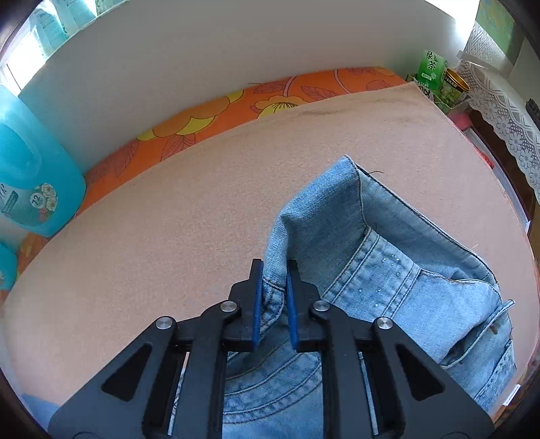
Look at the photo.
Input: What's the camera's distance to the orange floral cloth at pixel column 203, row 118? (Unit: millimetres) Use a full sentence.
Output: From where the picture was taken, the orange floral cloth at pixel column 203, row 118 is about 233 mm away.
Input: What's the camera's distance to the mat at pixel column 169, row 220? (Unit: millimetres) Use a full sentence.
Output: From where the picture was taken, the mat at pixel column 169, row 220 is about 177 mm away.
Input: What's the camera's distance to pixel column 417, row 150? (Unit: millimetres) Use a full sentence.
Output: From where the picture was taken, pixel column 417, row 150 is about 191 mm away.
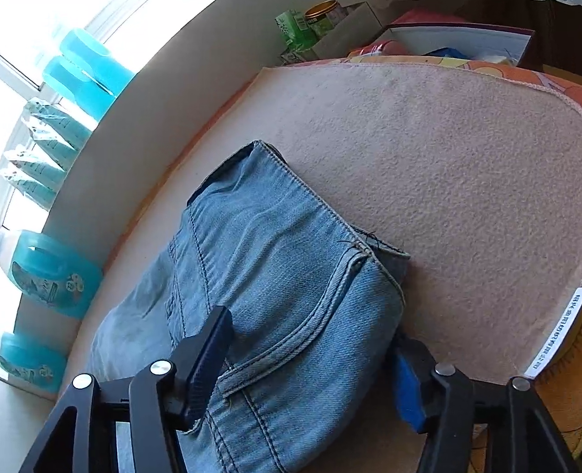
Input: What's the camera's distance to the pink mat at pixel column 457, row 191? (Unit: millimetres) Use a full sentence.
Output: From where the picture was taken, the pink mat at pixel column 457, row 191 is about 128 mm away.
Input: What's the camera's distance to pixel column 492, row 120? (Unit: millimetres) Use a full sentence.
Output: From where the picture was taken, pixel column 492, row 120 is about 131 mm away.
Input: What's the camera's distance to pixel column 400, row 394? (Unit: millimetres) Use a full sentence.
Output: From where the picture was taken, pixel column 400, row 394 is about 75 mm away.
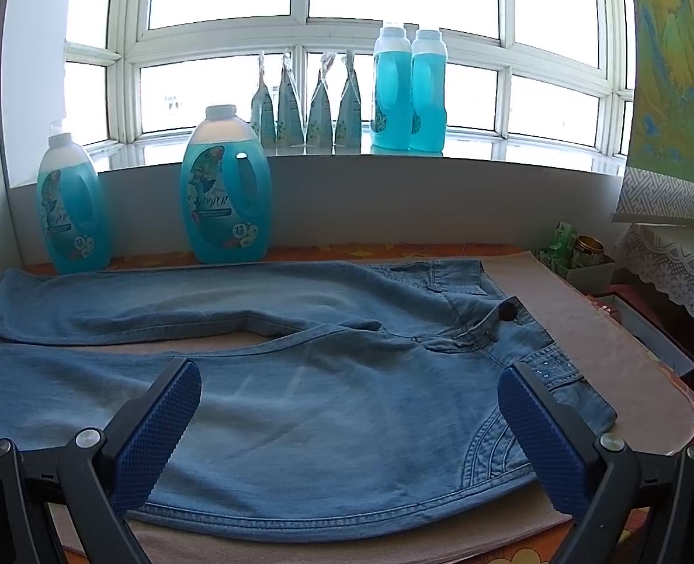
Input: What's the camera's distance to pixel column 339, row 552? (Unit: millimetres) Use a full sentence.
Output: From where the picture was taken, pixel column 339, row 552 is about 201 mm away.
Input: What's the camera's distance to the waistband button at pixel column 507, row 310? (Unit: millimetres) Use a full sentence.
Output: From where the picture was taken, the waistband button at pixel column 507, row 310 is about 415 mm away.
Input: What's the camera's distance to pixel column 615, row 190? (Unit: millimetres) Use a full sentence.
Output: From where the picture was taken, pixel column 615, row 190 is about 742 mm away.
